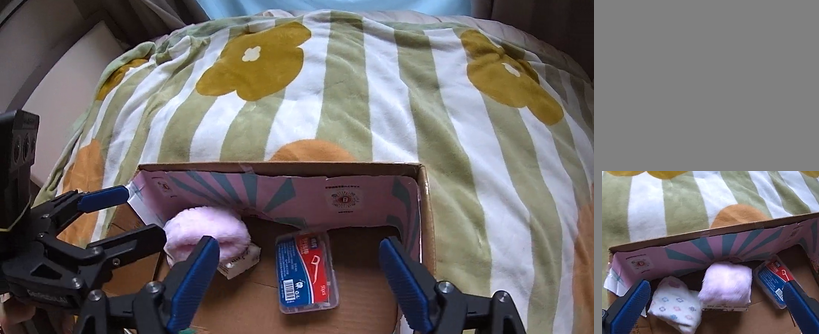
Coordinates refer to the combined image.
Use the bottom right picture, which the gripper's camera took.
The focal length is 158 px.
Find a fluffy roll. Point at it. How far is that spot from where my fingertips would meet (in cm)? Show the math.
Where the fingertips would meet: pixel (716, 278), depth ≈ 13.1 cm
Fluffy roll: pixel (726, 284), depth ≈ 17.8 cm
Forward = object depth − fingertip depth = 17.8 − 13.1 = 4.7 cm
Right of the fingertips ≈ 1.2 cm
Down from the fingertips ≈ 2.0 cm
Distance = √(forward² + right² + down²) = √(4.7² + 1.2² + 2.0²) = 5.2 cm
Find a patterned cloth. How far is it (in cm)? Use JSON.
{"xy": [675, 309], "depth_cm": 17.5}
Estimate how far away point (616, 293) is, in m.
0.135
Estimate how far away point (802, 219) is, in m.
0.209
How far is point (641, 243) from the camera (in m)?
0.151
